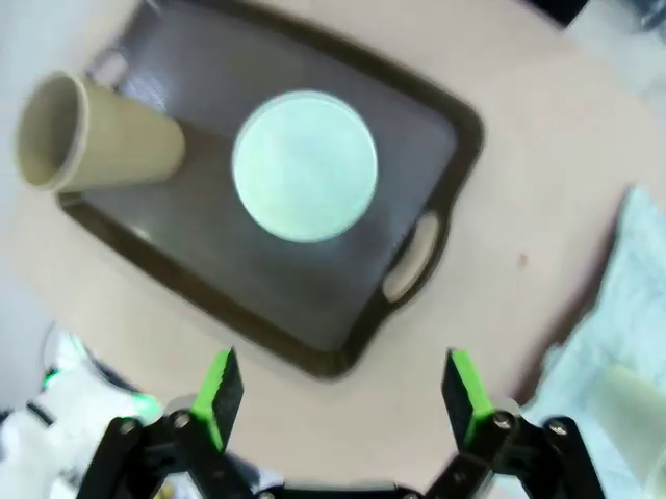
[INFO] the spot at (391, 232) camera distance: 13.6 inches
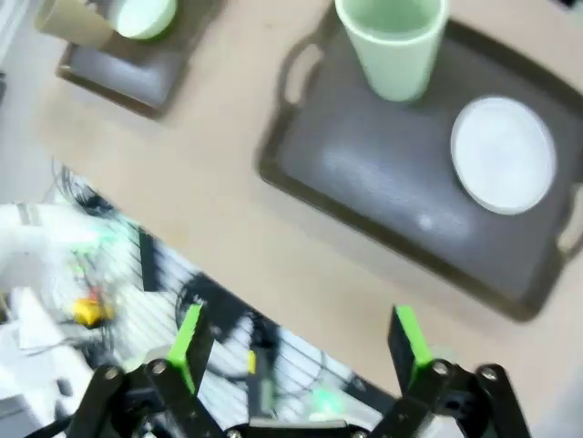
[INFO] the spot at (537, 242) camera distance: 12.4 inches
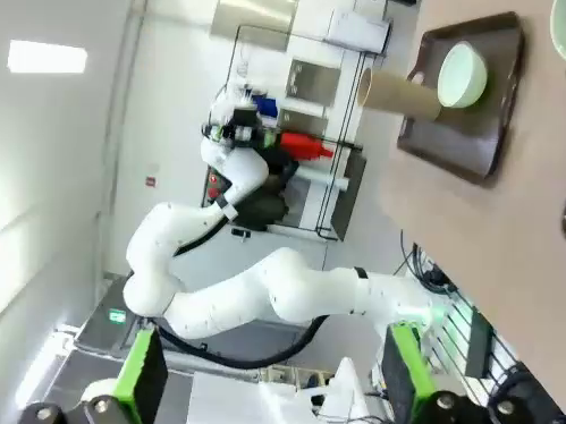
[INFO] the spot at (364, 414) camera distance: 40.1 inches
